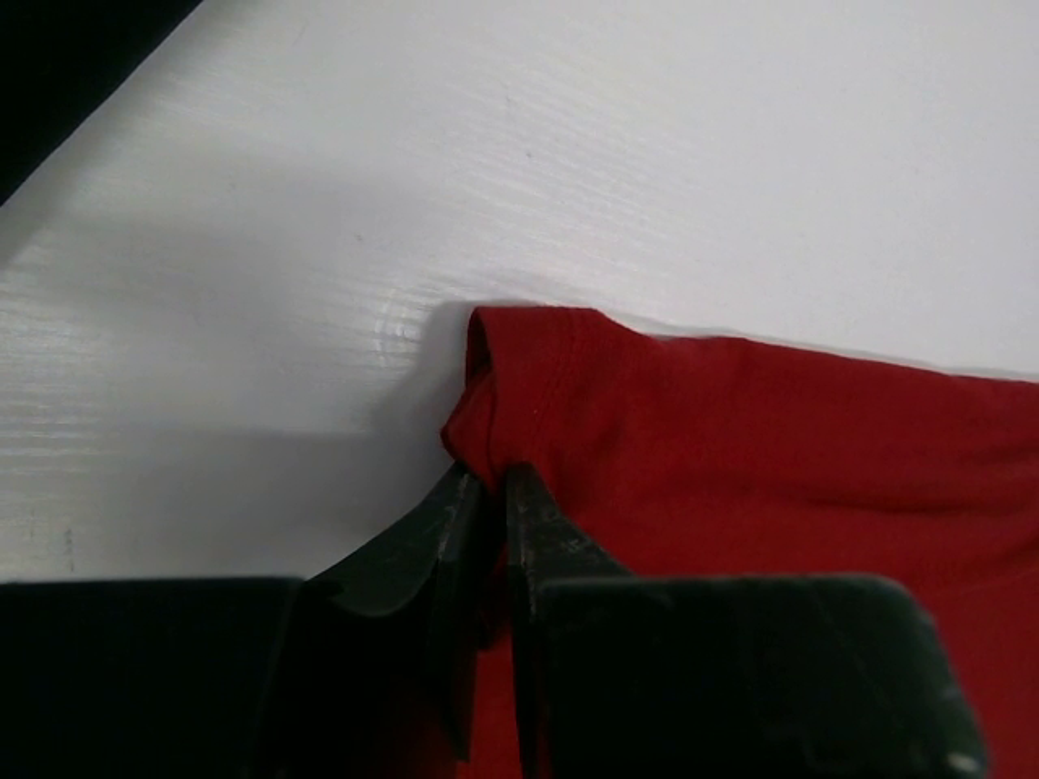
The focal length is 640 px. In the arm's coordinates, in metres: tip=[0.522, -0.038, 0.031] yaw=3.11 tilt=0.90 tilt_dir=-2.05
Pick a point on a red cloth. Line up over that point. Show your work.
Red cloth: pixel (705, 455)
Where the gripper would land: (478, 459)
Offset right in the image ≈ 0.068 m
Offset up in the image ≈ -0.005 m
Image right, in the arm's axes = (cos(yaw), sin(yaw)) = (cos(3.11), sin(3.11)) = (-1.000, 0.032)
Image up, in the arm's axes = (-sin(yaw), cos(yaw)) = (-0.032, -1.000)
Move = offset right · image right + offset up · image up = 0.068 · (-1.000, 0.032) + (-0.005) · (-0.032, -1.000) = (-0.068, 0.007) m
Goal = tip + move = (0.522, -0.038) + (-0.068, 0.007) = (0.454, -0.031) m
Length of the move = √((-0.068)² + 0.007²) = 0.068 m
Lined up to begin with (within 0.02 m)? 0.068 ≥ 0.02, so no
